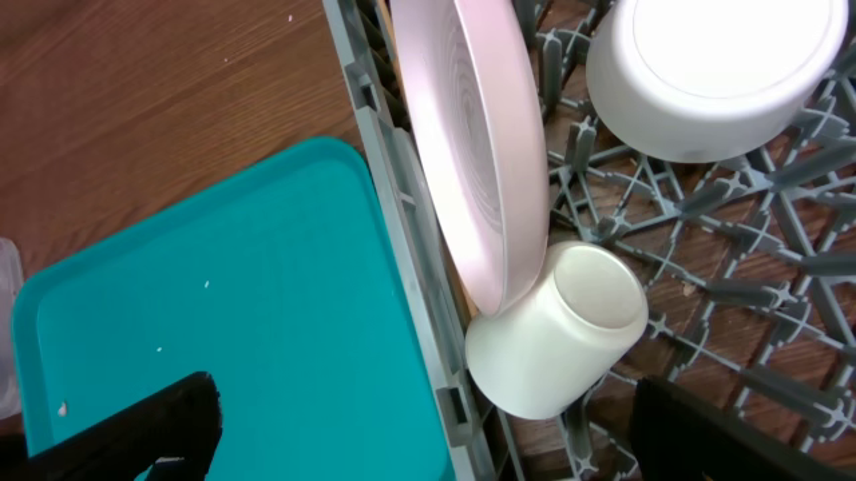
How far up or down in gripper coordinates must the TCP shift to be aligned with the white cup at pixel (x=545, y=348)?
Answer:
Down by 5.5 centimeters
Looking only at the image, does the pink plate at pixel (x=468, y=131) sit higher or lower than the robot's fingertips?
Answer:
Higher
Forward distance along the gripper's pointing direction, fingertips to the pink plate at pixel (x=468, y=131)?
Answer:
Roughly 17.3 centimeters
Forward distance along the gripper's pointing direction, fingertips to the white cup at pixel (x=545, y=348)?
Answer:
Roughly 8.6 centimeters
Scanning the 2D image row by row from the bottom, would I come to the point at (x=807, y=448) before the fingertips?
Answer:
Yes
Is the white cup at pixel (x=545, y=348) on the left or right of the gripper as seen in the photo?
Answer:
Right
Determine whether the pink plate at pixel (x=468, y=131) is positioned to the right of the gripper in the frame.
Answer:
Yes
